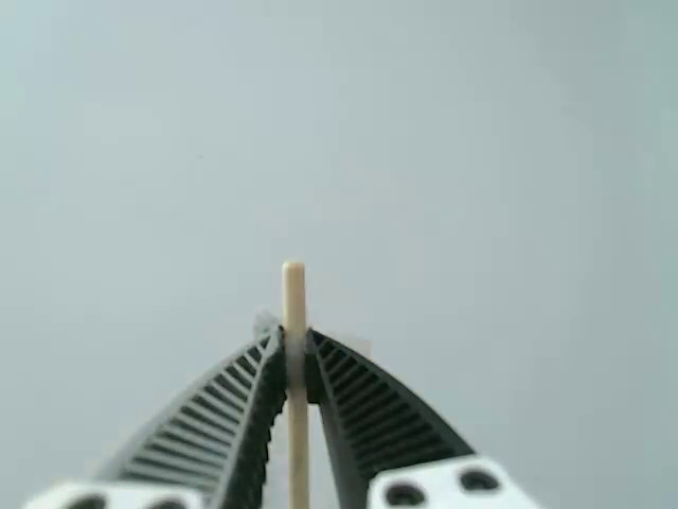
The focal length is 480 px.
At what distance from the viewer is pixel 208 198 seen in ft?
1.515

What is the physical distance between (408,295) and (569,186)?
202 mm

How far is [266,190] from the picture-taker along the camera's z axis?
468mm

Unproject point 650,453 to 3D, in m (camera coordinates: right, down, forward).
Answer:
(0.308, 0.193, 0.468)

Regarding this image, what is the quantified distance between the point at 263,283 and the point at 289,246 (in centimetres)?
4.4

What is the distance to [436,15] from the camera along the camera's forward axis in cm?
49.7

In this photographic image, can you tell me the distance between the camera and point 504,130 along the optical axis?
494 mm

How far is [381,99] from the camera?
487mm

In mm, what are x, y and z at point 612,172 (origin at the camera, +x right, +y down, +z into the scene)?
(284, -87, 495)

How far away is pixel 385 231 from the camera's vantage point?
474 millimetres

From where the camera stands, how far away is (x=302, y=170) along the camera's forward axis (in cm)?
47.3

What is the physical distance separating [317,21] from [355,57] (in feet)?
0.172

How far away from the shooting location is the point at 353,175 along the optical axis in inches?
18.77

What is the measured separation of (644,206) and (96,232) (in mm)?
543

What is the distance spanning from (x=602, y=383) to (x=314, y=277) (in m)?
0.304

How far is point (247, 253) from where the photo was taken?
18.16 inches

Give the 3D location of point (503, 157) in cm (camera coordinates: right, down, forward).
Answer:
(17.0, -10.2, 49.1)

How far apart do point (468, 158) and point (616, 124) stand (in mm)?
160
